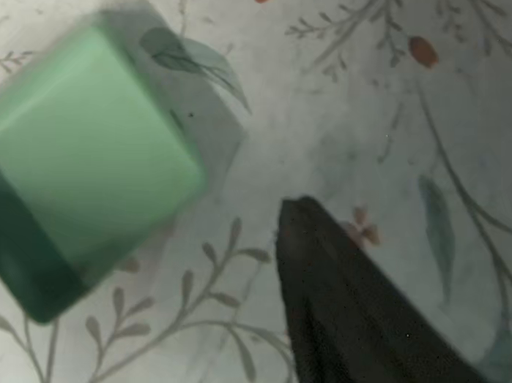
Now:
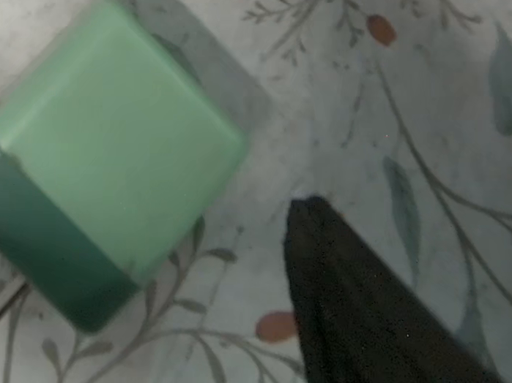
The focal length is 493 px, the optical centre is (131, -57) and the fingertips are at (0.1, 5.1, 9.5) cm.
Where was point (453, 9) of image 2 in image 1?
[498, 36]
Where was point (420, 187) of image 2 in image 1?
[456, 207]
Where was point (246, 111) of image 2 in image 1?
[285, 120]
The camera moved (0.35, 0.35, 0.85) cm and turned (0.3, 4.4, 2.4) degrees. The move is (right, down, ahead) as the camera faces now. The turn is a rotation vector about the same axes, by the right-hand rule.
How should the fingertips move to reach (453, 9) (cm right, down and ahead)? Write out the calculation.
Same point in image 1: (498, 36)
Lens distortion: small, but non-square pixels can throw off triangulation
Depth by eye ≈ 12.2 cm
Right of the camera = (x - centre x) · depth / focal length = (453 - 131) · 12.2 / 493 = 8.0 cm
Down from the camera = (y - centre y) · depth / focal length = (9 - (-57)) · 12.2 / 493 = 1.6 cm
From the fingertips = (right, down, depth) - fingertips = (8.0, 1.6, 12.2) - (0.1, 5.1, 9.5) = (7.9, -3.5, 2.7) cm
Is that point where the fingertips would close? no
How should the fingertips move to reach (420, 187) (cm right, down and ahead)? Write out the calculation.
Same point in image 1: (456, 207)
Lens distortion: small
Without the rotation = (456, 207) rotated by (-0.3, -4.4, -2.4) degrees = (415, 186)
Parallax in x = 415 - 420 = -5 px, too small to triangulate
Depth by eye ≈ 12.1 cm
Right of the camera ≈ 7.1 cm
Down from the camera ≈ 5.6 cm
From the fingertips = (right, down, depth) - fingertips = (7.1, 5.6, 12.1) - (0.1, 5.1, 9.5) = (7.0, 0.5, 2.6) cm
Is that point where the fingertips would close? no
